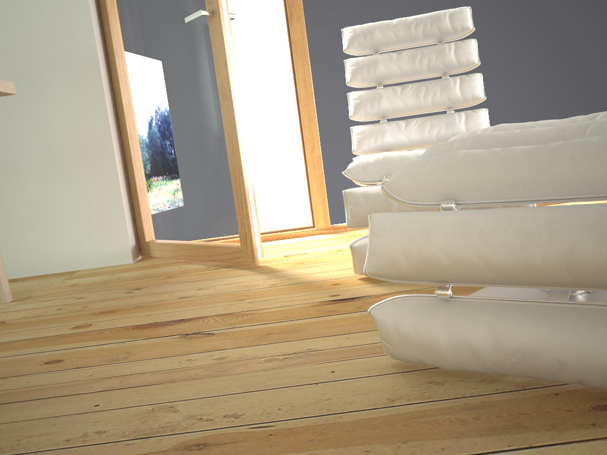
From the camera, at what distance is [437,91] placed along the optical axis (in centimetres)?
216

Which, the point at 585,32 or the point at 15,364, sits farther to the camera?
the point at 585,32

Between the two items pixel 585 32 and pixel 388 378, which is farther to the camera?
pixel 585 32

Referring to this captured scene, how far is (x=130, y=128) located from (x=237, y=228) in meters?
0.90

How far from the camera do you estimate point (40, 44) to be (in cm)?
250

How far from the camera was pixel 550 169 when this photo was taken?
2.86 feet

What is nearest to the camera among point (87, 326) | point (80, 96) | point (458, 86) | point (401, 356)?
point (401, 356)

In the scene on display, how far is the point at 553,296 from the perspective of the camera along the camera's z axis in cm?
105

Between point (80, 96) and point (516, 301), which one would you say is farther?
point (80, 96)

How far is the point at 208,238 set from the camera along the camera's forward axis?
232 centimetres

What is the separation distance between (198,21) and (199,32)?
0.05 meters

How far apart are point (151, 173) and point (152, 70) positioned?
1.61ft

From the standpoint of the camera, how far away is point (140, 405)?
39.6 inches

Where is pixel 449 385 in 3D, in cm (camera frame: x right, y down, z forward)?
(25, 27, 92)

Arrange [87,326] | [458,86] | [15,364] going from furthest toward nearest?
[458,86]
[87,326]
[15,364]

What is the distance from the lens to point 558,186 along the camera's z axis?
869 millimetres

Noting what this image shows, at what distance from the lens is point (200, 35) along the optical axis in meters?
2.09

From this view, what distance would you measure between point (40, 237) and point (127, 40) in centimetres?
106

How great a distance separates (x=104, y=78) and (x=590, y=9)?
246 cm

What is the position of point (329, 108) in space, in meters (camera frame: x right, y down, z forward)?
(0.13, -0.62, 2.70)

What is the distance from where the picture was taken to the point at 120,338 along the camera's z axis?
1440mm

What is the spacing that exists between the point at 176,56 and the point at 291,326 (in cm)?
142

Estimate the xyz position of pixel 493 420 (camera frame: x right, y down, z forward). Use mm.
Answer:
(284, 289, 795)
